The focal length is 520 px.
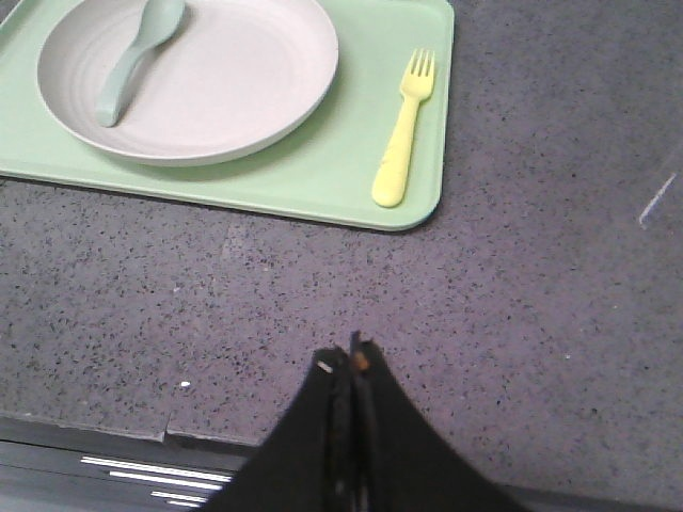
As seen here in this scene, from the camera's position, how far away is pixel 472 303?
0.32 m

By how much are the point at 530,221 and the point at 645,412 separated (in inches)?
5.20

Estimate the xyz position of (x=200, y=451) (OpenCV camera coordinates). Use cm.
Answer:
(-7.6, 11.4, 29.1)

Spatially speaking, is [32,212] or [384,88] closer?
[32,212]

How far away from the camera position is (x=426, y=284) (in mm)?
330

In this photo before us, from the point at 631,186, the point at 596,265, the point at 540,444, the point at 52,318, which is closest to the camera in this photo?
the point at 540,444

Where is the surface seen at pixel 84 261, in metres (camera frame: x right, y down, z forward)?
(-0.160, 0.012, 0.335)

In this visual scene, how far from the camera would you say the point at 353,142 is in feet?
1.28

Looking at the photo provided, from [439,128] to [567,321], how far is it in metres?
0.17

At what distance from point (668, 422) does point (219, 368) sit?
248 mm

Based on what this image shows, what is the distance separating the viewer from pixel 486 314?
32.0cm

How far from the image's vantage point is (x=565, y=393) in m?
0.29

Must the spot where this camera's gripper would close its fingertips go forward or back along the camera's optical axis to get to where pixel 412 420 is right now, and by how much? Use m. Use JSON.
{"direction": "back", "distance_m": 0.034}

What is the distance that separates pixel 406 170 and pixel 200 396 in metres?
0.20

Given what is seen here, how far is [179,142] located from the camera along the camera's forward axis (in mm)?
387

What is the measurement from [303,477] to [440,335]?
0.25m

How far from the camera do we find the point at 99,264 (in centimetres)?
33.4

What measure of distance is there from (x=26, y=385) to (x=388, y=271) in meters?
0.22

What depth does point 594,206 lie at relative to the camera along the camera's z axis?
36.5 cm

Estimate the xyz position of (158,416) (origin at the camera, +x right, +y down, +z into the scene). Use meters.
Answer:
(-0.096, 0.093, 0.284)

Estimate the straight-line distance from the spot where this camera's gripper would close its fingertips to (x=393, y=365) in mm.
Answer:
191

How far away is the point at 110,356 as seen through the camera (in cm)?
30.1

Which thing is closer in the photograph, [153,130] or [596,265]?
[596,265]

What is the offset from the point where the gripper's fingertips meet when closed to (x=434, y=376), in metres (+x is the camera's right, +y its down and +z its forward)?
(0.052, 0.043, 0.182)

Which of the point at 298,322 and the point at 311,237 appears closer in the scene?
the point at 298,322

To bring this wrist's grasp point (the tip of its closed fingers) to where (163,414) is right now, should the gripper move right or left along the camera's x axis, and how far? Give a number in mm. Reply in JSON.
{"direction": "left", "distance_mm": 97}

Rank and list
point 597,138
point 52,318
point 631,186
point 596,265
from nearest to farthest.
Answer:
point 52,318 → point 596,265 → point 631,186 → point 597,138
